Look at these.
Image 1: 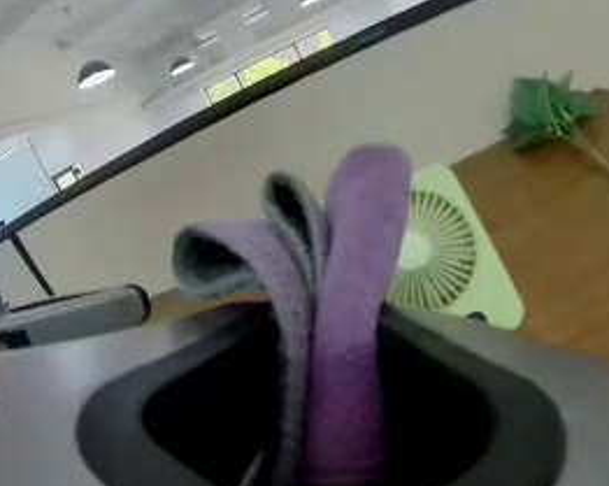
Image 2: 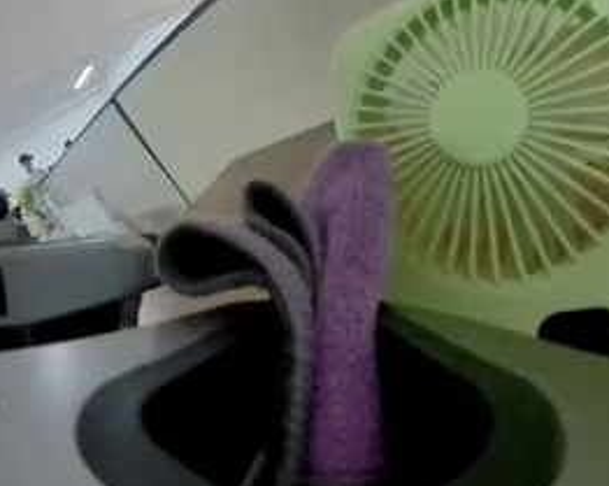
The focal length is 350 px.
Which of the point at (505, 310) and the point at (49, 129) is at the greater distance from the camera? The point at (49, 129)
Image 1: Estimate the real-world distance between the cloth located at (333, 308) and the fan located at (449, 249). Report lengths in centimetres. 23.3 centimeters
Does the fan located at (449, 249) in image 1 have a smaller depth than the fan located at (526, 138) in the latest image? No
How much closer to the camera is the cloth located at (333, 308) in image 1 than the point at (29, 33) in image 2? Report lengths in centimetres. 279.9 centimeters
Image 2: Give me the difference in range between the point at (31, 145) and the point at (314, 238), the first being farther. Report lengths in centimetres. 441.2 centimeters
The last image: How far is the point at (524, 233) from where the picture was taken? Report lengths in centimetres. 10.7 centimeters
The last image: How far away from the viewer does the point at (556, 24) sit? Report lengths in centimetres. 8.5 centimeters
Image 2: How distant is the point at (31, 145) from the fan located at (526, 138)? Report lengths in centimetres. 623.6 centimeters
